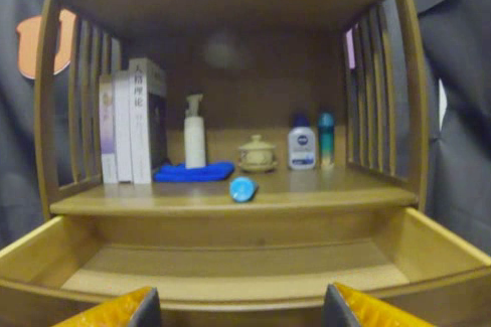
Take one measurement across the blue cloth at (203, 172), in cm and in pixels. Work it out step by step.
Actual size ≈ 15.1 cm
Edges: (154, 174), (232, 171)
Apparent size = √((232 − 154)² + (174 − 171)²) = 78 px
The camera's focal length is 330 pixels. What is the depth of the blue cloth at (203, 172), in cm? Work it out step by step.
Distance from the camera = focal length × actual size / apparent size = 330 × 15.1 / 78 = 63.9 cm
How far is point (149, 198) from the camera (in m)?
0.458
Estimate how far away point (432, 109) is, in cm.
98.7
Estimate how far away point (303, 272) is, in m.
0.436
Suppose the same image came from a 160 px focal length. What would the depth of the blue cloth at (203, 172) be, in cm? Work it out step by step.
Distance from the camera = focal length × actual size / apparent size = 160 × 15.1 / 78 = 31.0 cm
